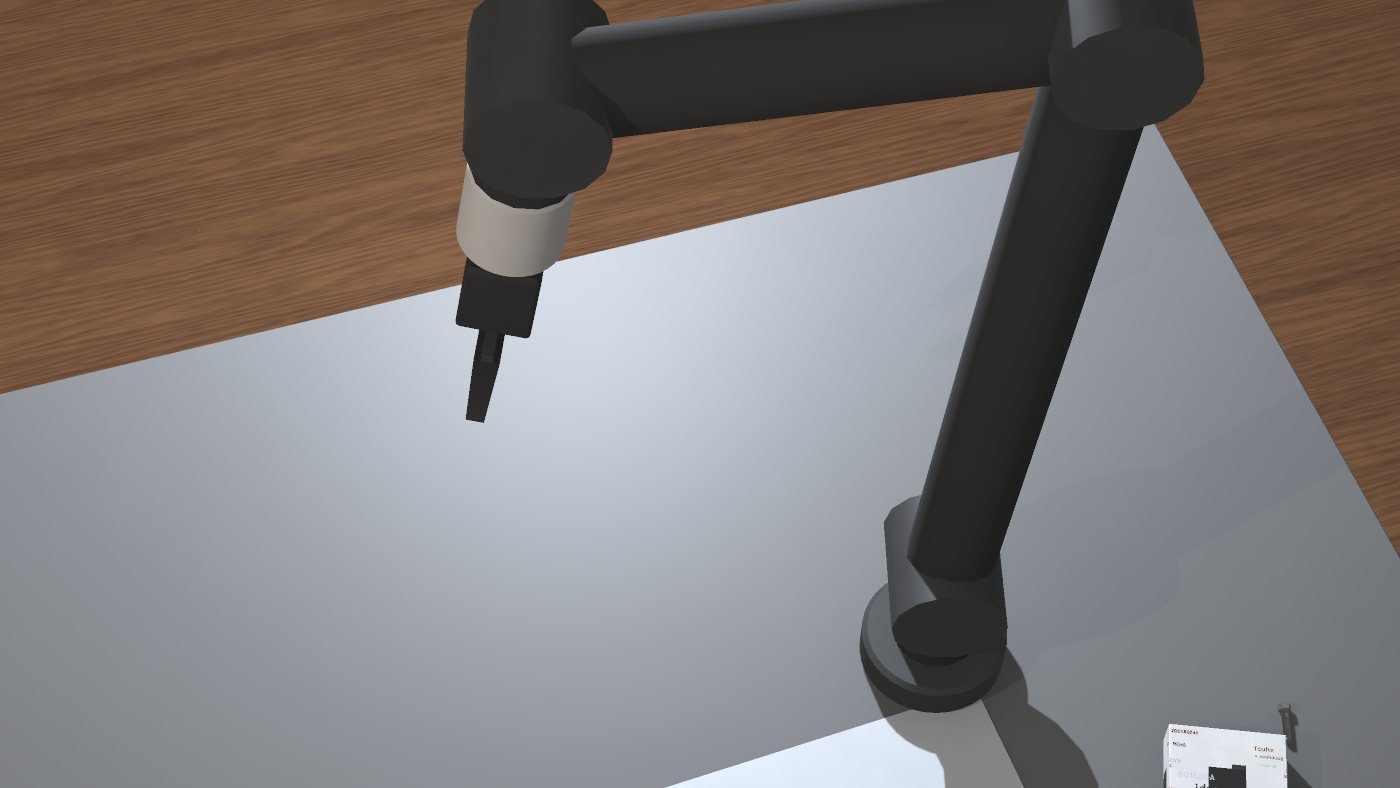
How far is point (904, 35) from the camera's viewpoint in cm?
152.5

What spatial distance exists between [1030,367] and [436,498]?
2.078 feet

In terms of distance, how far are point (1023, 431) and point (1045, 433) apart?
43.8 centimetres

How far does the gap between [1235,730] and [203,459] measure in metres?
0.875

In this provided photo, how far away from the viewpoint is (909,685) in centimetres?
206.8

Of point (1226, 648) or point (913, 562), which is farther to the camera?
point (1226, 648)

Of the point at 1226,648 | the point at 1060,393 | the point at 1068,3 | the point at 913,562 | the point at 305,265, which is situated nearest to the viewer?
the point at 1068,3

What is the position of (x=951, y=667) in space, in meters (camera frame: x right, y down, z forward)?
(0.198, 0.215, 2.077)

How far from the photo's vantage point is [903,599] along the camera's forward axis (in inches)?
78.31

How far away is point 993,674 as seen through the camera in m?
2.081

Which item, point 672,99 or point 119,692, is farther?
point 119,692

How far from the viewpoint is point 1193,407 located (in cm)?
227.5

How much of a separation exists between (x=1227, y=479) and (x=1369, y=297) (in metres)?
1.152

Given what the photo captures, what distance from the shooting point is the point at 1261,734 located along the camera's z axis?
2057mm

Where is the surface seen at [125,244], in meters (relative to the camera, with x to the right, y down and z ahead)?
(-0.718, -0.187, 3.306)

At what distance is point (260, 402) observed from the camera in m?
2.258

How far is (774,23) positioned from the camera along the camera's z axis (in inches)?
60.71

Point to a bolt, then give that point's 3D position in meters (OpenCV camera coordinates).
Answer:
(1284,713), at (0.462, 0.253, 2.092)
